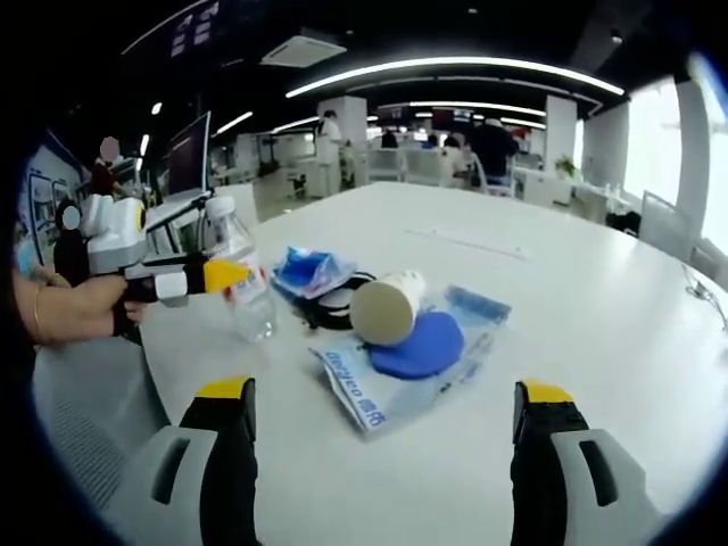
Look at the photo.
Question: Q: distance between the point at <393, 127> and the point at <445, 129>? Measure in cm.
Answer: 81.0 cm

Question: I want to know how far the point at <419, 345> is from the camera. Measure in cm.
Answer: 24.3 cm

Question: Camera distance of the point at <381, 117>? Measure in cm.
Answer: 315.3 cm

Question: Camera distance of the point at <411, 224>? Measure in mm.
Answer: 594 mm

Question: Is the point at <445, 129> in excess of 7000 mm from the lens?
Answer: No

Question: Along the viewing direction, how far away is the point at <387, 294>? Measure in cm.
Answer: 22.2 cm

